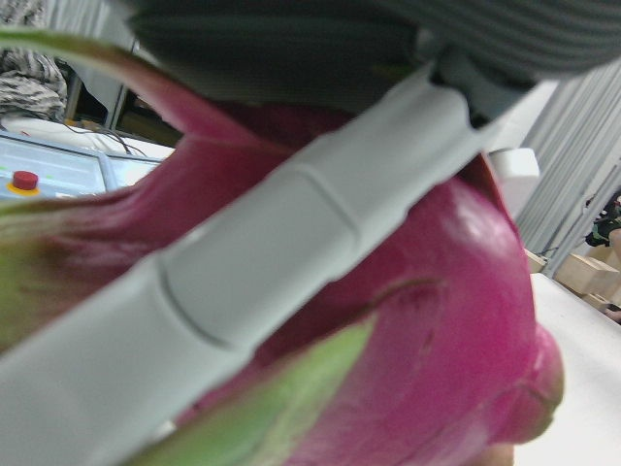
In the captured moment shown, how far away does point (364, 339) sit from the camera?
83 mm

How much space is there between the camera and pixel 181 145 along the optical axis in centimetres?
9.4

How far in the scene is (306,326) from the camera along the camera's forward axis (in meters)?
0.082

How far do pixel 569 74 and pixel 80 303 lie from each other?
0.304 feet

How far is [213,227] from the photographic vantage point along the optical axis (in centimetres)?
6.3

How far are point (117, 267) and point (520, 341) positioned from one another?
0.270 ft

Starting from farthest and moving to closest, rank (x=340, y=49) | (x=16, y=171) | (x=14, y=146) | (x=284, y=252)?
(x=14, y=146)
(x=16, y=171)
(x=340, y=49)
(x=284, y=252)

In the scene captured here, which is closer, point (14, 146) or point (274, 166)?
point (274, 166)

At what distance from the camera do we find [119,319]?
57mm

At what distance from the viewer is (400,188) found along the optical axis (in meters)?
0.068

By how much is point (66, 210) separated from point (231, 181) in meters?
0.032

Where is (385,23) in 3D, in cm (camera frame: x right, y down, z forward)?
(1.3, -3.6, 7.9)

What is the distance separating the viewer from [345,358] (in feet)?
0.267

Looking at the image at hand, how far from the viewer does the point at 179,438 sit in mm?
66

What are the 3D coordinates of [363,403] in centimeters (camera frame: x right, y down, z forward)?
(1.0, 3.3, 8.6)

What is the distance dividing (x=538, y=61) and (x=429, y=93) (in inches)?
0.67

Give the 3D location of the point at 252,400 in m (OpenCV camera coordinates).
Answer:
(-0.009, 0.027, 0.072)

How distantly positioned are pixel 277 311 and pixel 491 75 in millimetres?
51

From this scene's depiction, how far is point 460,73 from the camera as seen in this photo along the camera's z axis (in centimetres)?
7.3

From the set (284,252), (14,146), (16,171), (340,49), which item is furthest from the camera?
(14,146)

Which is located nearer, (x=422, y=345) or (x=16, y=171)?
(x=422, y=345)

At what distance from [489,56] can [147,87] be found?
6.2cm

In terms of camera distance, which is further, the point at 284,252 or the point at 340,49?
the point at 340,49
